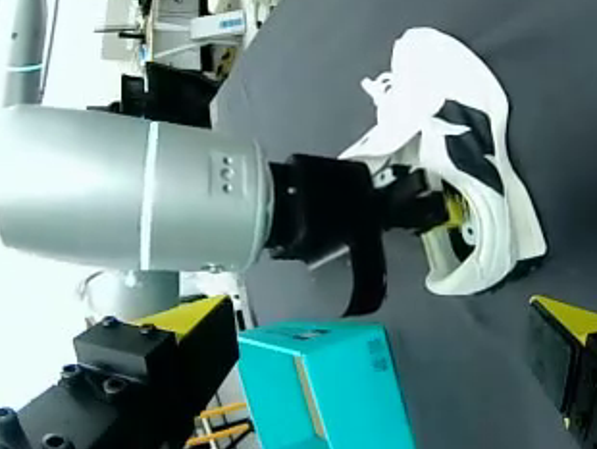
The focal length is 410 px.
Tell me the distance from the viewpoint to the white shoe at pixel (453, 162). Reply in plain English. Depth: 33.2 centimeters.
farther from camera: the spot at pixel (440, 99) or the spot at pixel (328, 332)? Reply in plain English. The spot at pixel (328, 332), by depth.
How far away from the viewer does the spot at pixel (218, 68) sit? Reply in plain English. The depth is 340.4 centimeters.
With the spot at pixel (486, 243) as zero, what's the depth of the spot at pixel (415, 299)? Reply in plain English. 19.7 centimeters behind.
The spot at pixel (122, 108) or the spot at pixel (120, 347): which one is farther away from the camera? Reply in plain English. It's the spot at pixel (122, 108).
